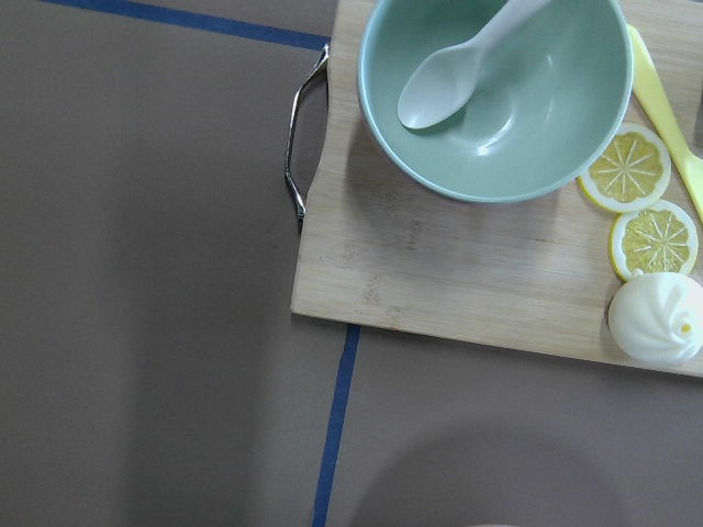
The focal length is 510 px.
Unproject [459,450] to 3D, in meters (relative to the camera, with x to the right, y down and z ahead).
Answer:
(0.072, 0.127, 0.342)

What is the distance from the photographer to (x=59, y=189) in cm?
33.4

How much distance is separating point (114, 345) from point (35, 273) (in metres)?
0.070

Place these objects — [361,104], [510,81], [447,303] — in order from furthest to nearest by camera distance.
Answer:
1. [447,303]
2. [510,81]
3. [361,104]

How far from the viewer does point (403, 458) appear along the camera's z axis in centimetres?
34.2

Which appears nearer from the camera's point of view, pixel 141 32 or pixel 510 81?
pixel 510 81

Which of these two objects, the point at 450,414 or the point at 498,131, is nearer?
the point at 498,131

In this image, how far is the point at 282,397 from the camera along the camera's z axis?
340mm

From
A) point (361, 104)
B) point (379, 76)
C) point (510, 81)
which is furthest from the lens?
point (510, 81)

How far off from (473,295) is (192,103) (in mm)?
222

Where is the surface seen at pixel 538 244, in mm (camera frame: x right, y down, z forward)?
(121, -11, 330)

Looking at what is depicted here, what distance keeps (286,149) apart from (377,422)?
19.1 centimetres

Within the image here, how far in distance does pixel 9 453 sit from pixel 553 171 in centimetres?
38.7

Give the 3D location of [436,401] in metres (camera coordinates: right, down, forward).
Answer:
(0.056, 0.094, 0.340)

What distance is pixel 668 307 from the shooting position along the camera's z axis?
0.985ft

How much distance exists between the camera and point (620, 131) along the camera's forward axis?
32.5 cm

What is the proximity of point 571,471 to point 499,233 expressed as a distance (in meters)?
0.170

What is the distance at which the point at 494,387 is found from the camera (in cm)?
34.0

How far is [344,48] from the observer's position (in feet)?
1.053

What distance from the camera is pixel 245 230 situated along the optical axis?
335mm

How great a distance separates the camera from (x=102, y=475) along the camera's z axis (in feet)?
1.120

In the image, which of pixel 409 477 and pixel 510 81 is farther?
pixel 409 477

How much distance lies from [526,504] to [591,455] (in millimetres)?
55
